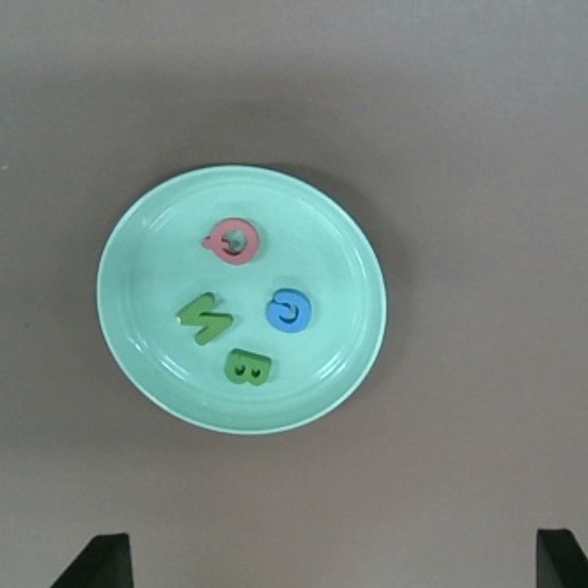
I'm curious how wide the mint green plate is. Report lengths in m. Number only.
0.196

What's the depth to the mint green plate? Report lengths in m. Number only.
0.482

